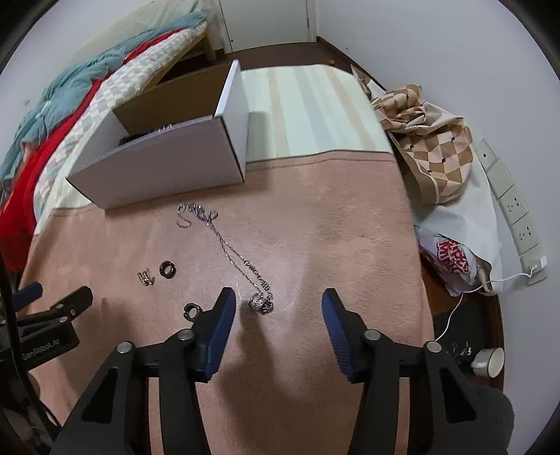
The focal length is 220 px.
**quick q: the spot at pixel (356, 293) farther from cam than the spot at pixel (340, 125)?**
No.

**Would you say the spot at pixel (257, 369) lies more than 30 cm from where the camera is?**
No.

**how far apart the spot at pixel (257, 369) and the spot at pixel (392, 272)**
About 11.4 cm apart.

